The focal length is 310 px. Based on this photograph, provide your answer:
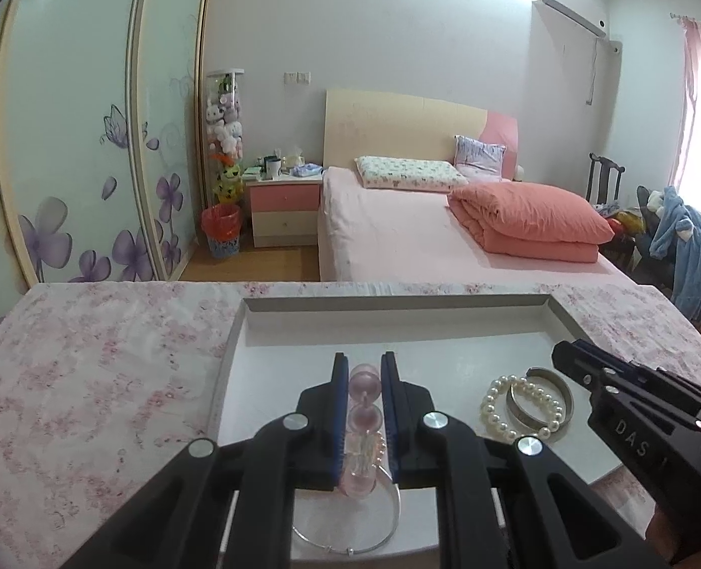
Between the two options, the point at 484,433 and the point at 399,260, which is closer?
the point at 484,433

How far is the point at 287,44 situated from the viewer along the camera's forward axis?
155.4 cm

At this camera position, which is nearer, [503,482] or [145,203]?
[503,482]

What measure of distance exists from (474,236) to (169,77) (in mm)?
1792

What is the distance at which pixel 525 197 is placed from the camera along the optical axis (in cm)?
109.3

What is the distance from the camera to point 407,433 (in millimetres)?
75

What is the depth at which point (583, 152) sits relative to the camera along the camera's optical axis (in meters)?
2.120

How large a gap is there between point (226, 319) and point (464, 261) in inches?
37.37

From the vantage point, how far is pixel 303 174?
1.820m

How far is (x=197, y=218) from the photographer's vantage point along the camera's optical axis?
194.2 centimetres

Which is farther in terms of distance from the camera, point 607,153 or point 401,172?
point 607,153

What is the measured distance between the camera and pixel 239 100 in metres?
1.637

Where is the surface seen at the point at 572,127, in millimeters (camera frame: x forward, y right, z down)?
(1987, 1983, -1435)

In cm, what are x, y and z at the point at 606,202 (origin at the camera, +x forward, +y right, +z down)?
(186.5, 213.8, -70.6)

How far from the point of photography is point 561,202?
42.79 inches

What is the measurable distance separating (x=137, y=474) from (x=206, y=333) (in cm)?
15.2

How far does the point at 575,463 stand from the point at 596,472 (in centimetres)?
2.3

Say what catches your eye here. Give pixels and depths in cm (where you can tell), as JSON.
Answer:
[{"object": "grey tray", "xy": [235, 361], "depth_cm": 22.4}, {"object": "pink bead bracelet", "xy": [364, 412]}]
